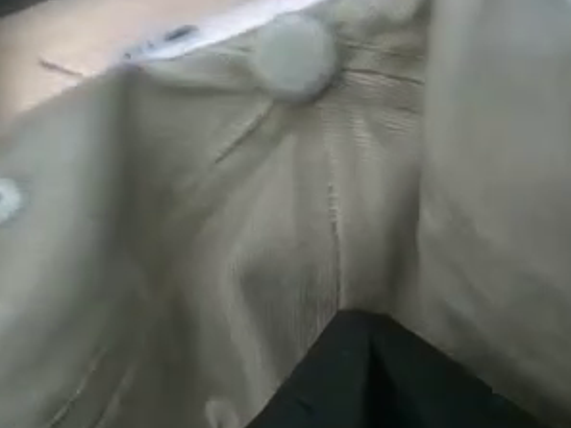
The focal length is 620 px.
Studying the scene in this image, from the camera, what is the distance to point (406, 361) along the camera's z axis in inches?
3.29

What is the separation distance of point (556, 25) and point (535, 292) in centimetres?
4.8

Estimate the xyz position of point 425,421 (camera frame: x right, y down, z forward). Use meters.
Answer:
(0.015, 0.023, 0.067)

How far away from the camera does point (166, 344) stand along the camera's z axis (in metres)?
0.130

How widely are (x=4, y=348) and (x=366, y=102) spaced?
0.285 feet

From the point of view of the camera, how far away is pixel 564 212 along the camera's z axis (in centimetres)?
10.5

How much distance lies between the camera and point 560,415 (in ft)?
0.344

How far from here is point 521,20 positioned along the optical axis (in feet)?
0.375

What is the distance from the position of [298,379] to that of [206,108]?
2.74 inches

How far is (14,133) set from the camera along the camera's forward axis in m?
0.131

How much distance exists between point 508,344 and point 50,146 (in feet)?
0.315

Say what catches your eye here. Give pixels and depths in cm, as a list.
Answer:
- top button (297, 54): 12.5 cm

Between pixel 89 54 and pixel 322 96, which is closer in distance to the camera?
pixel 322 96

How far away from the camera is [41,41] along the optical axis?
0.585 feet

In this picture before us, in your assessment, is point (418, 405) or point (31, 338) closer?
point (418, 405)

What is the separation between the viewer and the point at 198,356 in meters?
0.130

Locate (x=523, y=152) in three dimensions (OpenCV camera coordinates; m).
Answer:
(0.042, -0.011, 0.109)
